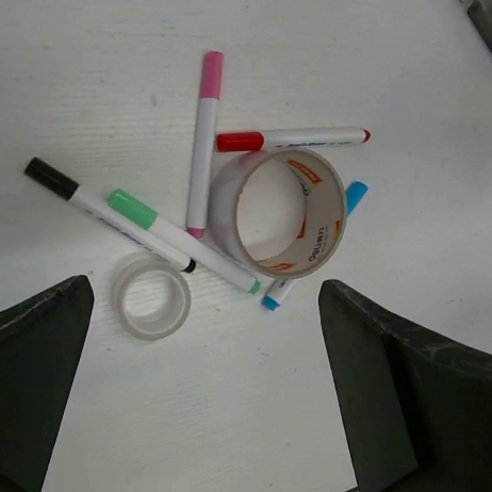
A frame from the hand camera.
approach-axis distance from the fingertips to the big tape roll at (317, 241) ... 10.8 cm
fingertip-to-red-capped marker at (350, 135) distance ... 21.7 cm
fingertip distance (the pink-capped marker at (211, 77)) ... 17.4 cm
